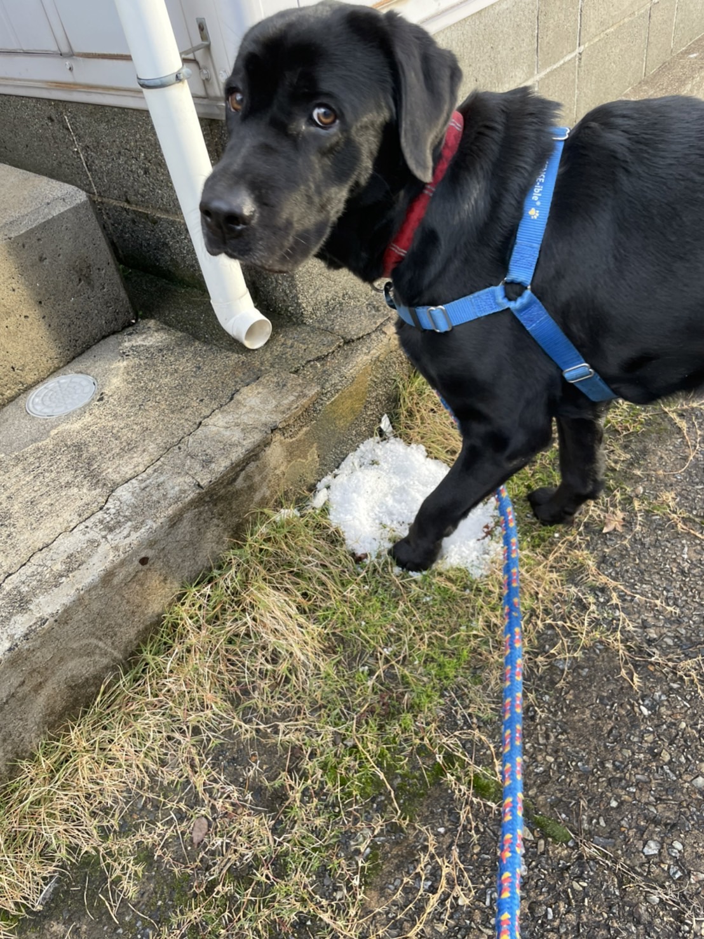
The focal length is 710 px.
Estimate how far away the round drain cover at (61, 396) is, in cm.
90.9
